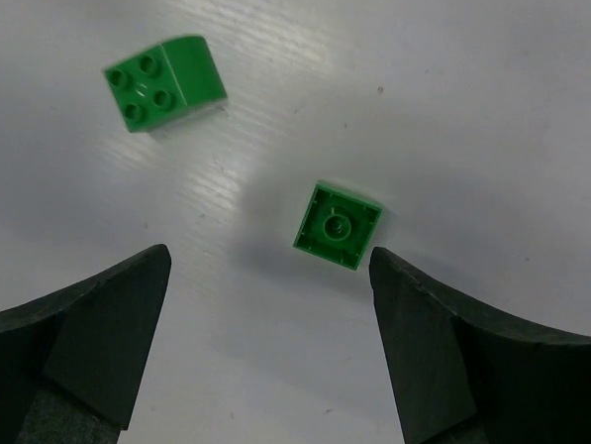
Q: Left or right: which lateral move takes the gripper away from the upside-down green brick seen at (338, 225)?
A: left
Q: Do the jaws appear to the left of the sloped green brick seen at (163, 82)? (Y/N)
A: N
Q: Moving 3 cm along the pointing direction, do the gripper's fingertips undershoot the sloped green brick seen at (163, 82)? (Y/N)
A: Y
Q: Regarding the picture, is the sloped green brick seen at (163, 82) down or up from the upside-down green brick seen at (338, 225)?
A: up
